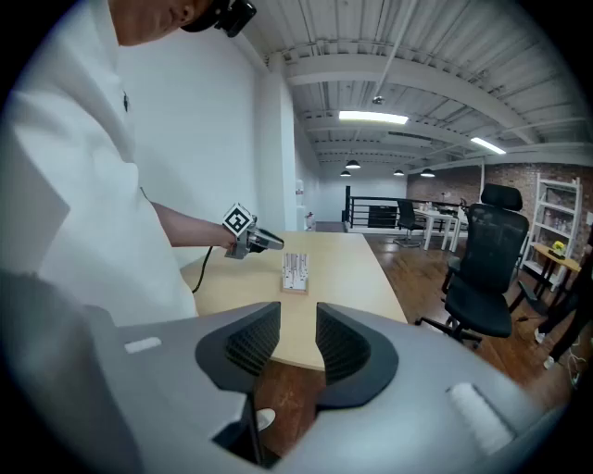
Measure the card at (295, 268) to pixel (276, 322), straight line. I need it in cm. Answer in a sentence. The Euclidean distance from the card at (295, 268) to pixel (276, 322) measures 38.4cm.
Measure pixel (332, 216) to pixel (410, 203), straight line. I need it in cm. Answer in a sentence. The Euclidean distance from pixel (332, 216) to pixel (410, 203) measures 335.9cm.
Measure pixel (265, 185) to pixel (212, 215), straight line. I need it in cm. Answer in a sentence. The Euclidean distance from pixel (265, 185) to pixel (212, 215) measures 76.0cm.
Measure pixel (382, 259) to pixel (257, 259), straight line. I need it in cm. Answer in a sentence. The Euclidean distance from pixel (382, 259) to pixel (257, 259) measures 215.9cm.
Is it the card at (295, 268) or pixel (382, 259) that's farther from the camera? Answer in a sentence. Between the card at (295, 268) and pixel (382, 259), the one lying at greater depth is pixel (382, 259).
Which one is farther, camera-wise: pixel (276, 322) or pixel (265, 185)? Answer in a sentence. Between pixel (276, 322) and pixel (265, 185), the greater distance from the camera belongs to pixel (265, 185).
